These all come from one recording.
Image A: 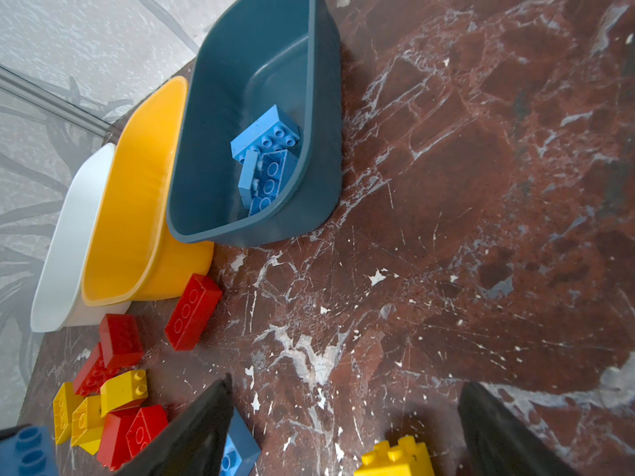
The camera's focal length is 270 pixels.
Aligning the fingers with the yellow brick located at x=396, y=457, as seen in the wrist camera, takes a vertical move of 66 mm down.
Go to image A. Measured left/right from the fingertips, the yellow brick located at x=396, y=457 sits 29 mm to the right.
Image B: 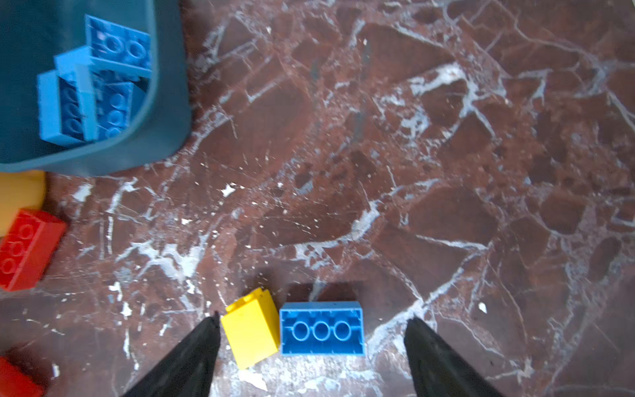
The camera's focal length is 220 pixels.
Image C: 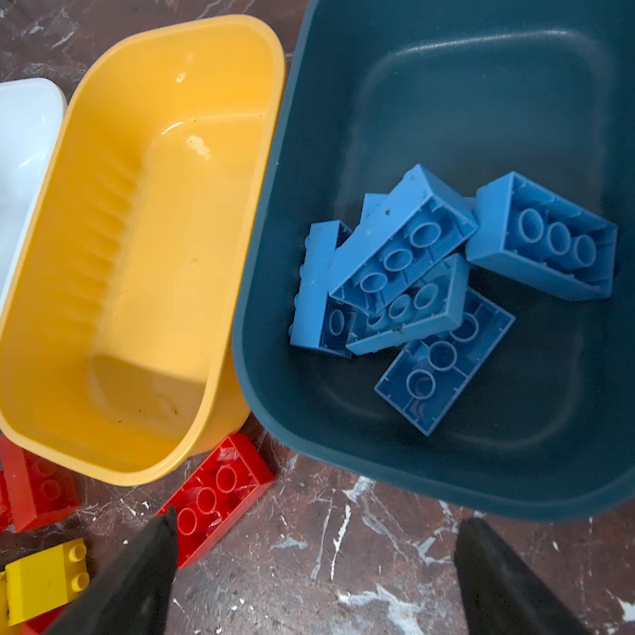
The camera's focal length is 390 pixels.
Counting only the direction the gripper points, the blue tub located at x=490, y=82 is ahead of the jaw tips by 194 mm.
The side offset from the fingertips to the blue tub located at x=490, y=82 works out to 107 mm to the right.
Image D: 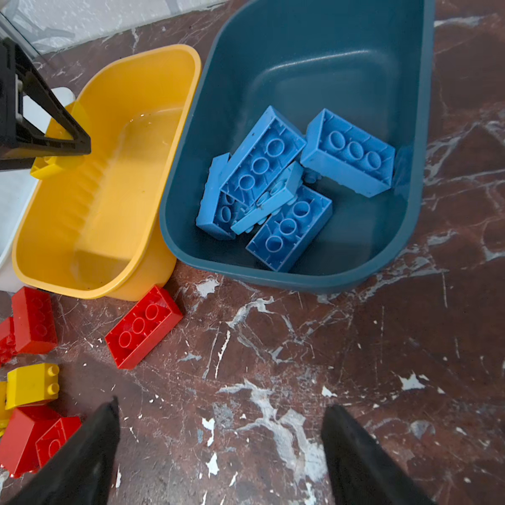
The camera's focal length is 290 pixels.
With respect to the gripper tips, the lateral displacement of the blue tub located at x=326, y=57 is 111 mm to the right.
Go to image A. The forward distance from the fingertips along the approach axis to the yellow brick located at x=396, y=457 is 13 mm.
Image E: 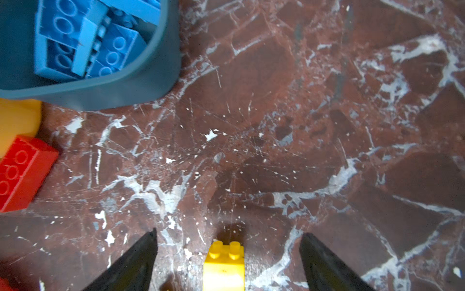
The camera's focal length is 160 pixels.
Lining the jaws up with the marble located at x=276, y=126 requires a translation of 54 mm to the right and 29 mm up.
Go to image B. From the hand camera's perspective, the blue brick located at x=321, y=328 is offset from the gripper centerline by 78 mm down.
